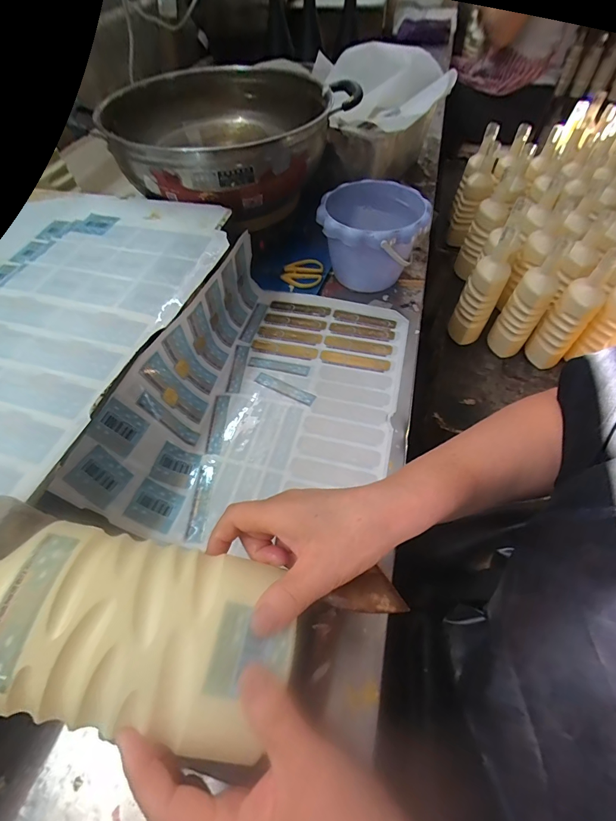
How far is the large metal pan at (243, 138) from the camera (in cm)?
56.5
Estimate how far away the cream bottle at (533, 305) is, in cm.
77.9
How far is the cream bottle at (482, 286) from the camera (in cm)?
81.0
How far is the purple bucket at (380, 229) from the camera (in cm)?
57.3
